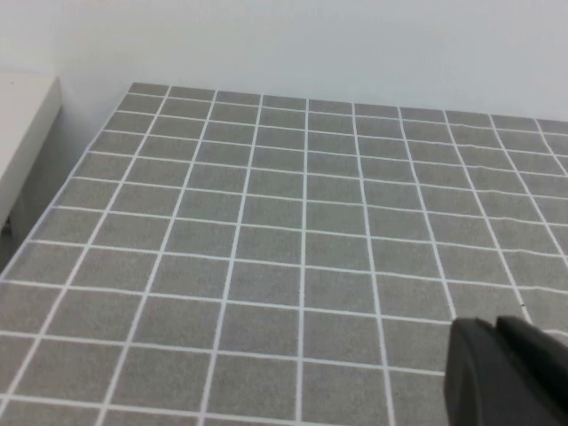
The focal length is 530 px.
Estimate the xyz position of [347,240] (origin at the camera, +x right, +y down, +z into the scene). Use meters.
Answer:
(0.047, 0.015, 0.377)

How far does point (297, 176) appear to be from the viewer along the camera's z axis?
0.43m

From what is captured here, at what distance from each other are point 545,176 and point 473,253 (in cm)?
14.4

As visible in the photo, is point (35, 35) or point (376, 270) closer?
point (376, 270)

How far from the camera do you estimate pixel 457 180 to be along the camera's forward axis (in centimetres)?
45.0

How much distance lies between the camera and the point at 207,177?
0.42 meters

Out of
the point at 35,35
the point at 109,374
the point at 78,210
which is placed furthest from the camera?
the point at 35,35

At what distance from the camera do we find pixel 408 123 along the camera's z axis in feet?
1.70

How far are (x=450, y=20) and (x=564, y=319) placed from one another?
0.940ft

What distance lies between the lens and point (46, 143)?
1.880 ft

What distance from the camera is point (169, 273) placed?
1.105 ft

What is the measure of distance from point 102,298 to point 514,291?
261mm

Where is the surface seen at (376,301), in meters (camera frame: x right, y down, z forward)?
(0.060, 0.051, 0.336)

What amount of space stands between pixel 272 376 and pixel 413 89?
0.35 m

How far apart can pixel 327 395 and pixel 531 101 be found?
0.40 meters

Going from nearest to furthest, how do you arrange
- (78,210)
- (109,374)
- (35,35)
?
(109,374) → (78,210) → (35,35)

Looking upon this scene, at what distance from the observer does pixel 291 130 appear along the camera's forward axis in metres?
0.49

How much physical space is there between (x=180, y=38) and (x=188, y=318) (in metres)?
0.30

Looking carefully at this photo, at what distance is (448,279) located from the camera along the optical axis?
1.176 feet

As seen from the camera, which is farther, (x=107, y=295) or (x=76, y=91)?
(x=76, y=91)

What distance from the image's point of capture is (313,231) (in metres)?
0.38

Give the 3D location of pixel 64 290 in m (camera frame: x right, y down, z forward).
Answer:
(-0.128, 0.042, 0.320)

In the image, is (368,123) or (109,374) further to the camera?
(368,123)
